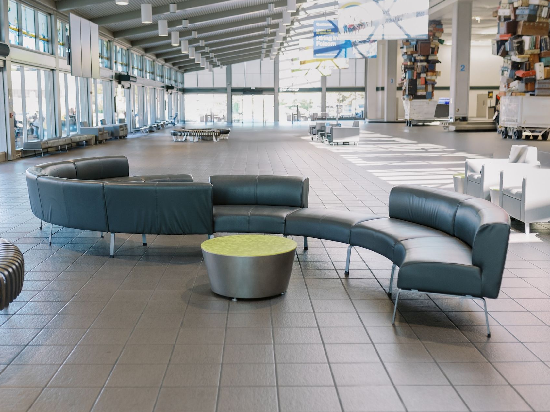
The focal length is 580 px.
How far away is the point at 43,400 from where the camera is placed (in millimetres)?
2602

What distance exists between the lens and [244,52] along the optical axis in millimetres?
35068

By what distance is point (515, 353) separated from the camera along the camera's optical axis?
3.15m

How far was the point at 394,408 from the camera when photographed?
2.55 metres

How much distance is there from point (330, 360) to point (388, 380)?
1.12 feet

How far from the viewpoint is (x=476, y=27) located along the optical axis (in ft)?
103

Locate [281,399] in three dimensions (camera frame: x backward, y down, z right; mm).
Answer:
(-2630, 876, 31)

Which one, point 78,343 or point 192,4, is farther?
point 192,4

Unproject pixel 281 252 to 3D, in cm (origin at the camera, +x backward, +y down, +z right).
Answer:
(-394, 32, 5)

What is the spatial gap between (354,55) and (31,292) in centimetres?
3304

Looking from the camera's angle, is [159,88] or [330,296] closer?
[330,296]

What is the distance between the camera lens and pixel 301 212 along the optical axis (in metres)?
5.18

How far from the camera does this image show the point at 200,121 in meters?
42.2

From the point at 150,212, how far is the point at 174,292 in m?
1.12

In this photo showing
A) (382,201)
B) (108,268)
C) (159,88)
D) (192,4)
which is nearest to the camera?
(108,268)

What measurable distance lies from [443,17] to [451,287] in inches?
1089

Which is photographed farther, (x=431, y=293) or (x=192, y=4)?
(x=192, y=4)

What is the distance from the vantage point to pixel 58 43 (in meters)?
16.9

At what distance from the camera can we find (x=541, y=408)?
2555mm

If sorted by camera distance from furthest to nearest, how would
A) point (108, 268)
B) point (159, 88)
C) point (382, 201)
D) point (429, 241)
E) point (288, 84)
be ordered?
point (288, 84) → point (159, 88) → point (382, 201) → point (108, 268) → point (429, 241)

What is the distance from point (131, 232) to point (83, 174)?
5.90 feet

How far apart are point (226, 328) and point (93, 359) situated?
81 centimetres

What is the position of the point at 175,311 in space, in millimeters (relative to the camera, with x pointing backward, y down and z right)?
(-3769, 691, -652)
